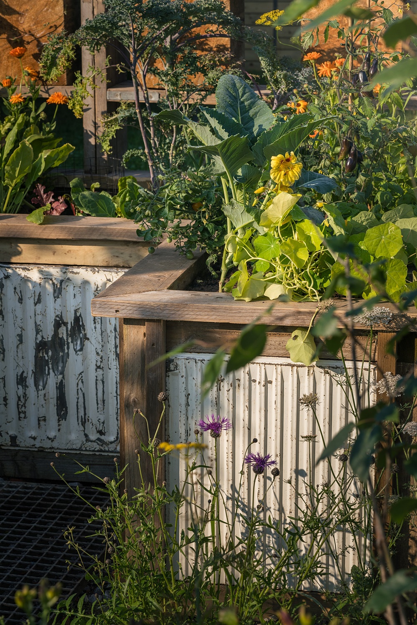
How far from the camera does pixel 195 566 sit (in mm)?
1356

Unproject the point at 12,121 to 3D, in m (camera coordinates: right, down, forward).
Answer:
(-1.09, -1.06, 3.46)

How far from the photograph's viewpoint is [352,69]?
2.51 metres

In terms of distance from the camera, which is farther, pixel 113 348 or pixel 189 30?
pixel 189 30

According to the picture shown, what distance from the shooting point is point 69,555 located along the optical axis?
246 cm

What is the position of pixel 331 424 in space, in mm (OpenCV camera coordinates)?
(349, 320, 1774)

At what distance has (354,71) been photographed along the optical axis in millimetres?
2332

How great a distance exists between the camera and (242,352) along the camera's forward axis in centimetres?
57

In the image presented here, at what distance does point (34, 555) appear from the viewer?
96.4 inches

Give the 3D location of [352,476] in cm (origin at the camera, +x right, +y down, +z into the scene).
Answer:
(38, 44, 167)

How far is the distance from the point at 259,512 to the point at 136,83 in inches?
90.6

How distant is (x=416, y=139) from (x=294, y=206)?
0.77 metres

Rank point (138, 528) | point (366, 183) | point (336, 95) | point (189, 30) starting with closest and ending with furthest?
point (138, 528), point (366, 183), point (336, 95), point (189, 30)

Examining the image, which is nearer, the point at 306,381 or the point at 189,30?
the point at 306,381

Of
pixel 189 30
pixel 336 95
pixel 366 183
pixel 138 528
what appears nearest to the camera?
pixel 138 528

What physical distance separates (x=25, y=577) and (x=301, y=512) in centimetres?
110

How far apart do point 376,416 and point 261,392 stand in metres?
1.23

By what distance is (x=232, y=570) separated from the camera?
1.84 metres

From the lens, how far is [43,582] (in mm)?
695

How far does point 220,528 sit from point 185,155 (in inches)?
76.2

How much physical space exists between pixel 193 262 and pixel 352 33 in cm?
130

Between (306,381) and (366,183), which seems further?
(366,183)

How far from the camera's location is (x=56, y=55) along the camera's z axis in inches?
140
